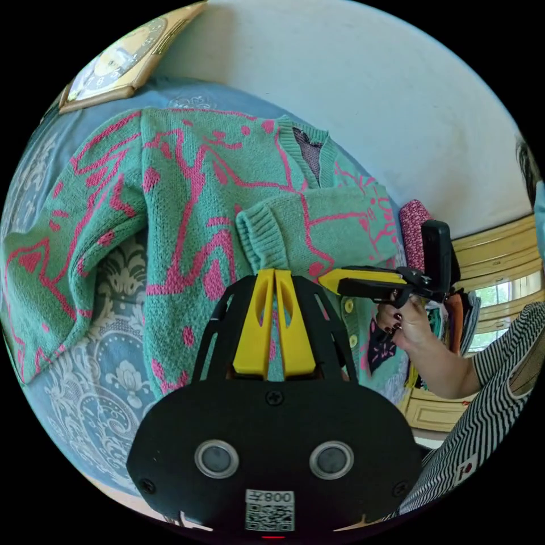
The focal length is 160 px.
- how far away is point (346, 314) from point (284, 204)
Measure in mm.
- 251 mm
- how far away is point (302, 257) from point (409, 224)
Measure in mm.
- 835 mm
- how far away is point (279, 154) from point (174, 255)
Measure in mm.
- 311 mm
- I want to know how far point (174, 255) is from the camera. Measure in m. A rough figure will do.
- 0.15 m
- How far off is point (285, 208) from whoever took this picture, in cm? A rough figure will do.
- 24 cm
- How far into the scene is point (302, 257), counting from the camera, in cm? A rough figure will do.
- 25 cm
